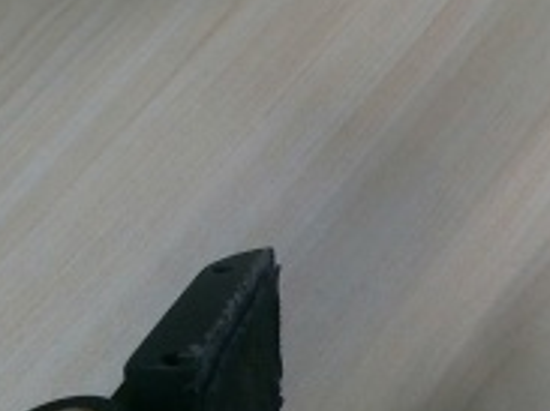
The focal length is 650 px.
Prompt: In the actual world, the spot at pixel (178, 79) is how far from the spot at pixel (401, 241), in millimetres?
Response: 73 millimetres

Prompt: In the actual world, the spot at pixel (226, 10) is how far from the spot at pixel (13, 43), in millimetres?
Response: 58 millimetres

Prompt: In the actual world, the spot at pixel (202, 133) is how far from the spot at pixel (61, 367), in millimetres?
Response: 64 millimetres

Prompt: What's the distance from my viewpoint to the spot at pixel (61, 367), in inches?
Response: 6.2 inches

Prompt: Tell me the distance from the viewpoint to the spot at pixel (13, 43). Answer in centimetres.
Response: 19.4 centimetres

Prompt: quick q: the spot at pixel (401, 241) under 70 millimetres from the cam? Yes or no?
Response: no

